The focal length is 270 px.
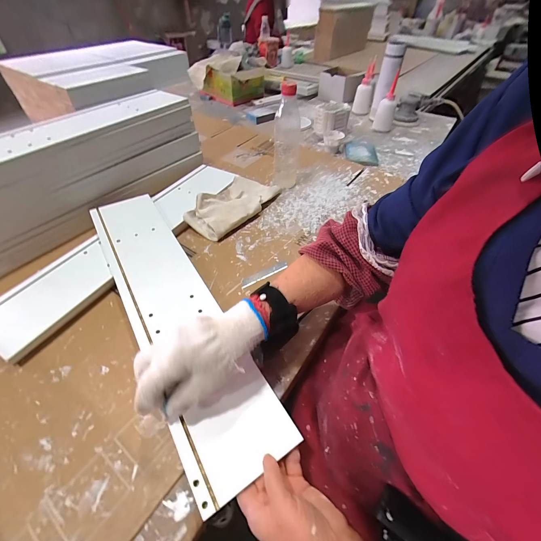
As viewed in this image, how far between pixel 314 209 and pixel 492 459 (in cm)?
55.2

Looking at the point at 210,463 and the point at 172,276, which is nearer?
the point at 210,463

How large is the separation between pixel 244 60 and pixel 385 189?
87.2 cm

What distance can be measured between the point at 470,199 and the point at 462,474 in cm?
16.5

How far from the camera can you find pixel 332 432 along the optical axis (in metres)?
0.32

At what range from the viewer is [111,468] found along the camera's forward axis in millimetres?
299

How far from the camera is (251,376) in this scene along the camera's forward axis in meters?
0.34

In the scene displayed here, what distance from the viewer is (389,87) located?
2.993ft

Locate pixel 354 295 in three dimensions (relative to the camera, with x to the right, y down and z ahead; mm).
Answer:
(104, 31, 334)

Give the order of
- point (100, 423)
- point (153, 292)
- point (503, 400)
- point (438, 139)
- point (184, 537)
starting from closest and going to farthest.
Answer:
point (503, 400)
point (184, 537)
point (100, 423)
point (153, 292)
point (438, 139)

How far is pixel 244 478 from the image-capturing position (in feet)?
0.90

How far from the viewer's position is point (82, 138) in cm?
49.1

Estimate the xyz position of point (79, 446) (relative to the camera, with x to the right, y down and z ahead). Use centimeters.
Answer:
(-22.3, 20.5, 31.3)

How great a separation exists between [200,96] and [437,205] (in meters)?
1.26

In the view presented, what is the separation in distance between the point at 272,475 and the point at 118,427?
198mm

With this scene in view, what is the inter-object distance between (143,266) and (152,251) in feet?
0.14

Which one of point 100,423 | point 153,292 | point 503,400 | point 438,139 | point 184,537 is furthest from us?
point 438,139

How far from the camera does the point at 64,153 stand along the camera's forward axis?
1.568 ft

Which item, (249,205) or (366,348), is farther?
(249,205)

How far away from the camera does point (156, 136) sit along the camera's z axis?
605 mm

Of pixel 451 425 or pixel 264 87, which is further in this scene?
pixel 264 87

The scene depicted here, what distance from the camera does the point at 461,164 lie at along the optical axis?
0.21m

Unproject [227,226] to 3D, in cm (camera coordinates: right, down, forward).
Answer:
(-8.9, -9.0, 54.8)
